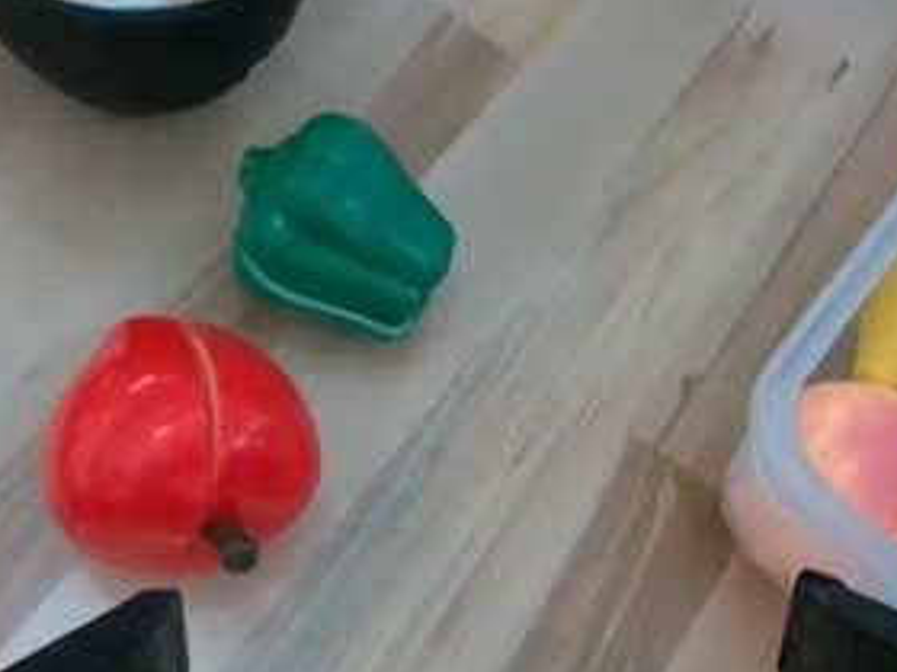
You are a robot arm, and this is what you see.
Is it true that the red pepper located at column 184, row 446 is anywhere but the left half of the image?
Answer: no
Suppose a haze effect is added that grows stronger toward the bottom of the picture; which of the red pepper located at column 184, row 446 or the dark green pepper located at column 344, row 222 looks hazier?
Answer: the red pepper
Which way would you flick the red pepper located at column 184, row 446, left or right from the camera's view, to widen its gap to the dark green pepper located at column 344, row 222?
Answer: left
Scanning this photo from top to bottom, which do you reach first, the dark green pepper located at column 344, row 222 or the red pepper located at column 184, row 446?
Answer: the dark green pepper
